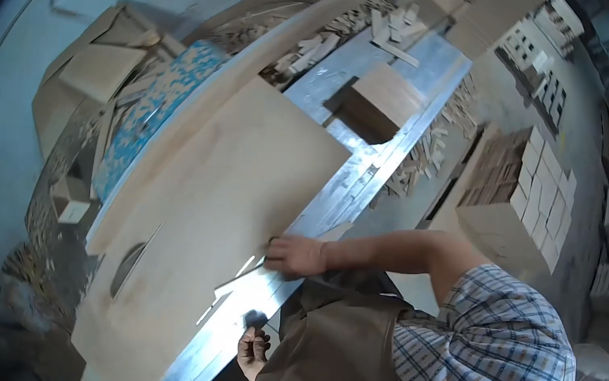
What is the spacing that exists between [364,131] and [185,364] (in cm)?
84.4

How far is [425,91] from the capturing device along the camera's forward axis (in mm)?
692

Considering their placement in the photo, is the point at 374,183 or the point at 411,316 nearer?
the point at 411,316

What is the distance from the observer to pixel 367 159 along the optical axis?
645 millimetres

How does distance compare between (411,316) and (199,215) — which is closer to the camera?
(411,316)

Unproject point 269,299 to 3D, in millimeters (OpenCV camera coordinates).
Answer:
(-93, 273, 578)

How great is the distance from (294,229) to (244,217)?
0.129 meters

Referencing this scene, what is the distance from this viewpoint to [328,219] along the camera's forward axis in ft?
2.004

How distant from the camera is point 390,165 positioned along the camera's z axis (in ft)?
2.107

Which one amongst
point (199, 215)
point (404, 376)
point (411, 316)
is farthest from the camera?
point (199, 215)

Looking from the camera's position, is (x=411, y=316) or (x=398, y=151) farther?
(x=398, y=151)

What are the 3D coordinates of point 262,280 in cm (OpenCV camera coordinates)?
(-10.8, 22.4, 58.5)

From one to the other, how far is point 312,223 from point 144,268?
0.491 m

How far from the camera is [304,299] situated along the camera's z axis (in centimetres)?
53.6

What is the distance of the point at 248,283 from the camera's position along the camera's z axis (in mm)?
581

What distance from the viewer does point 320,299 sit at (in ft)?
1.682

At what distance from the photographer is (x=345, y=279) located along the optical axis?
706 mm

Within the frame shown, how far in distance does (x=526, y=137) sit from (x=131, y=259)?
2061 mm

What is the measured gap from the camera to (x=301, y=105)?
64.4 centimetres

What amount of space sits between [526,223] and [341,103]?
114.7 cm

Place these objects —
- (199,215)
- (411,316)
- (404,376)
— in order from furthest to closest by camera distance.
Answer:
(199,215) > (411,316) > (404,376)

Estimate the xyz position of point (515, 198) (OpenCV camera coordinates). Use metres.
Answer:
(1.054, 0.033, 0.904)

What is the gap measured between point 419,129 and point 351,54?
0.320m
